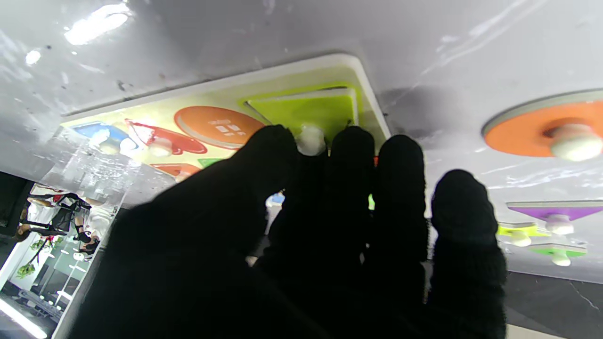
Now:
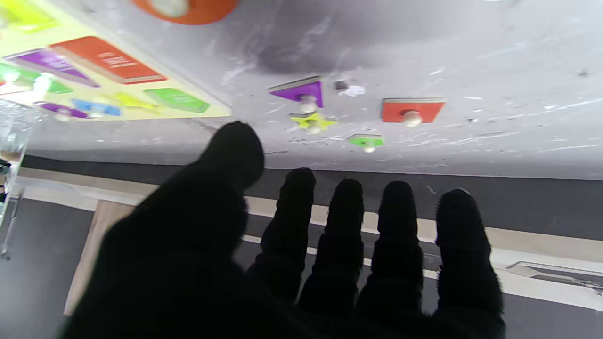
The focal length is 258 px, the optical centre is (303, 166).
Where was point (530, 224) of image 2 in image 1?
out of view
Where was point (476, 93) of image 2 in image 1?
out of view
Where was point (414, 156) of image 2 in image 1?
[597, 267]
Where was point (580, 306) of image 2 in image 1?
out of view
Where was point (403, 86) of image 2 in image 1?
out of view
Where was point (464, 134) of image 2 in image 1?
out of view
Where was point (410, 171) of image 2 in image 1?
[563, 276]
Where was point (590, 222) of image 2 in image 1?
out of view
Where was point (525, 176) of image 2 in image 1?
out of view
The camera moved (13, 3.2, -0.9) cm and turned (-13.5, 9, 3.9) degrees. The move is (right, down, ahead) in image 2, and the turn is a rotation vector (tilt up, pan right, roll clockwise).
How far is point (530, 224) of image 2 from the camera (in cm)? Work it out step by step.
Same point in image 1: out of view, so can't triangulate
Depth by eye ≈ 41.3 cm
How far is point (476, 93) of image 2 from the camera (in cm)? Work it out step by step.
Same point in image 1: out of view, so can't triangulate
Depth by eye ≈ 17.2 cm
